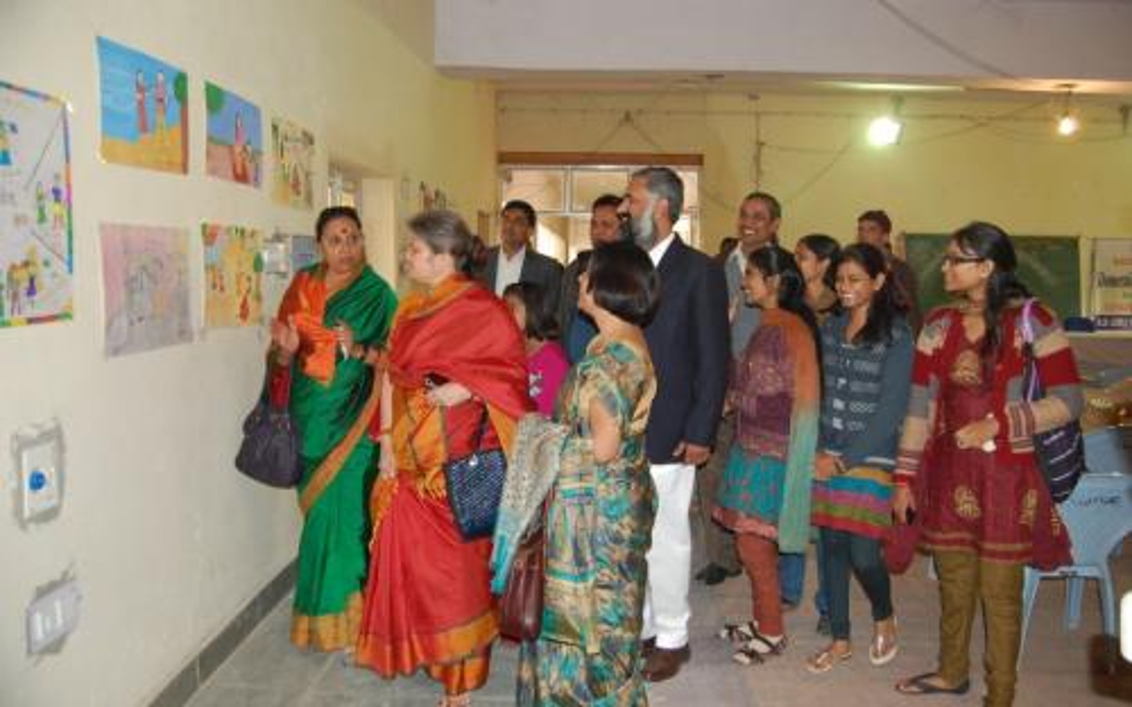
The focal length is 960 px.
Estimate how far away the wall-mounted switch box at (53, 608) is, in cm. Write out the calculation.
Edge pixels: (64, 571), (49, 655)
Physical span ≈ 19.5 cm
Span in pixels = √((64 - 49)² + (655 - 571)²) = 85 px
Depth = focal length · physical span / span in pixels = 960 · 19.5 / 85 = 220.2 cm
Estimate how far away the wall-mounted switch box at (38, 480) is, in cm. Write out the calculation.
Edge pixels: (37, 424), (41, 523)
Physical span ≈ 21.9 cm
Span in pixels = √((41 - 37)² + (523 - 424)²) = 99 px
Depth = focal length · physical span / span in pixels = 960 · 21.9 / 99 = 212.4 cm
